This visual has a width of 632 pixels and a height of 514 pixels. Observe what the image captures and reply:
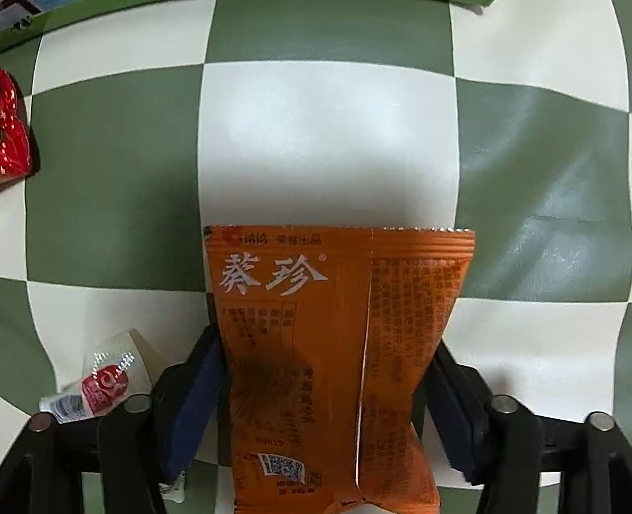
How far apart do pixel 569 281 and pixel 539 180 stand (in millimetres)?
38

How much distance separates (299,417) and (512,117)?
0.116 m

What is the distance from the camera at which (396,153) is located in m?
0.105

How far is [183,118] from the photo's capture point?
105 millimetres

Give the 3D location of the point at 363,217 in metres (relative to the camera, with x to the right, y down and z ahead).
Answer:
(0.015, -0.012, 0.108)

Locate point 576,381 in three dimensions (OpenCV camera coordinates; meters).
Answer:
(0.099, 0.049, 0.104)

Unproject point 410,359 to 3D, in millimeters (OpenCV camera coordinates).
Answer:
(25, 28, 91)

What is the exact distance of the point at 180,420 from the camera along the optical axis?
0.072 m

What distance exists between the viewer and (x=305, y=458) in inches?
3.85

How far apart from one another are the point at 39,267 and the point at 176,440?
0.098m

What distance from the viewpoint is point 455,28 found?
9.8cm

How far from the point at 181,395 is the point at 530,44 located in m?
0.157

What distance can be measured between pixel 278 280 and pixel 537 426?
0.073m

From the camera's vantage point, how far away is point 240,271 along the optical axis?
9.2 centimetres

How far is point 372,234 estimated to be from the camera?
0.288ft

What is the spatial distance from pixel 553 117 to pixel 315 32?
0.287 ft

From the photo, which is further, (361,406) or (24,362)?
(24,362)

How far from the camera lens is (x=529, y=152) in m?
0.101

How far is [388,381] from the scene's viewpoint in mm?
92
